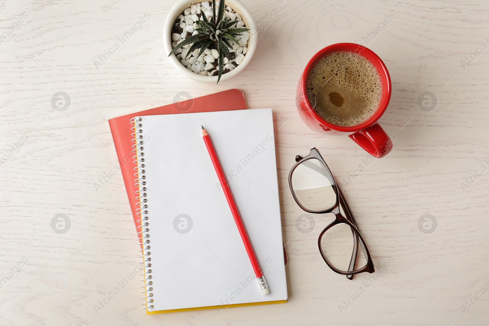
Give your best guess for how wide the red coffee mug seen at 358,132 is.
About 3.5 inches, judging by the image.

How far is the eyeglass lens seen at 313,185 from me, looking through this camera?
Close to 16.4 inches.

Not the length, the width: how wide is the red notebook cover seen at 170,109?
Close to 5.8 inches.

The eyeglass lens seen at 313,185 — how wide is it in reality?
Something like 2.2 inches.

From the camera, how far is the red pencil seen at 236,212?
15.9 inches.

